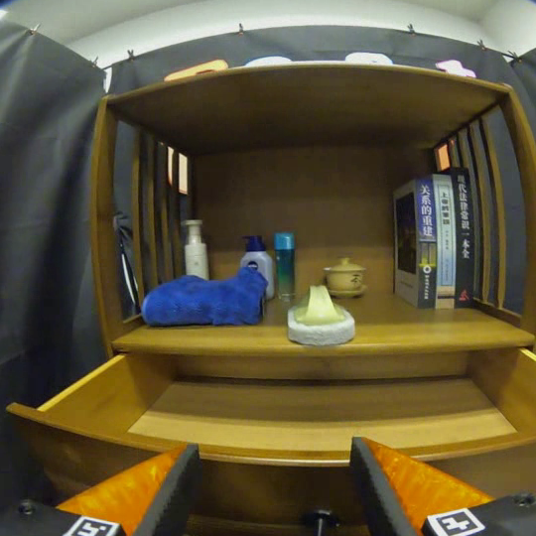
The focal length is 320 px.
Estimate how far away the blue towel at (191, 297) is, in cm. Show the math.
True size: about 17.4 cm
Edges: (144, 299), (264, 295)
Size in the image = sqrt((264 - 144)^2 + (299 - 295)^2) = 120 px
Distance from the camera = focal length * true size / size in the image = 320 * 17.4 / 120 = 46.4 cm
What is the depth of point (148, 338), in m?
0.393
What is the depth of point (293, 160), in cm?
64.2
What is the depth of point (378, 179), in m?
0.621
